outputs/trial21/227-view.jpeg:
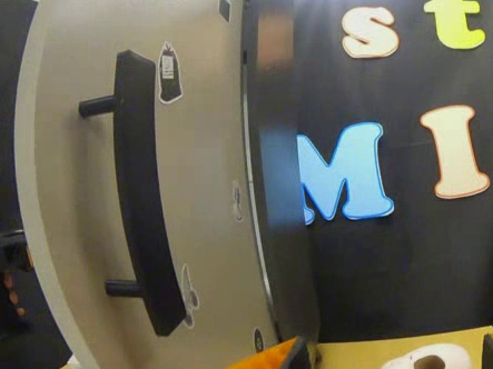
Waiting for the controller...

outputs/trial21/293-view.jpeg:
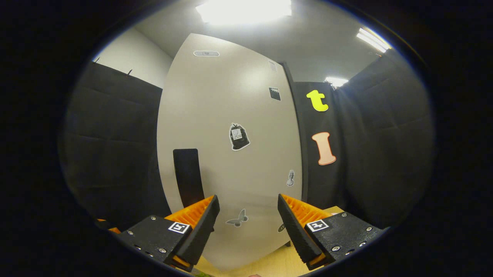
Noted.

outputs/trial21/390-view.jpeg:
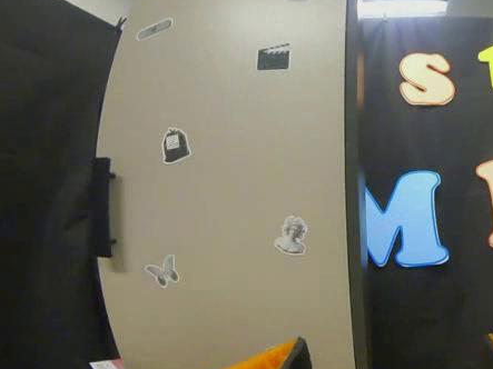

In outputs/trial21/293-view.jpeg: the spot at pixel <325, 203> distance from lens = 69.9 centimeters
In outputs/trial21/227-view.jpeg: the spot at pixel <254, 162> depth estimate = 42.8 centimeters
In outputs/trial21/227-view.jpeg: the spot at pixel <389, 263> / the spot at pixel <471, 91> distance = 59.0 centimeters
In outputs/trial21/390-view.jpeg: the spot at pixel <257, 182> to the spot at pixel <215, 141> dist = 6.5 centimeters
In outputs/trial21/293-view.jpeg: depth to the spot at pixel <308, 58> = 146.3 centimeters
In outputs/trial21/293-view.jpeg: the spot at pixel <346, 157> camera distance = 72.9 centimeters
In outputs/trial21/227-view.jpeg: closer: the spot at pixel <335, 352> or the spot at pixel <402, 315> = the spot at pixel <335, 352>
